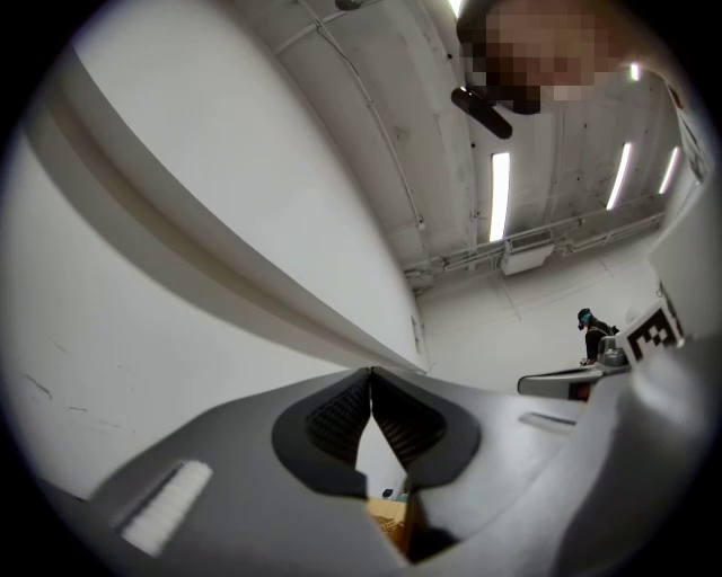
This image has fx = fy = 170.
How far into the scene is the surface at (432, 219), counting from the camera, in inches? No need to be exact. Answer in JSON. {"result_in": 90}
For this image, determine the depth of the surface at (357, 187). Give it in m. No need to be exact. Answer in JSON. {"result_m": 1.60}
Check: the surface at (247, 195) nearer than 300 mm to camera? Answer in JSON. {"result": false}
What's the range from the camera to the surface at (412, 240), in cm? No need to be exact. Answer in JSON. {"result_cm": 237}
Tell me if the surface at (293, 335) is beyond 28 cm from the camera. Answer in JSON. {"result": true}
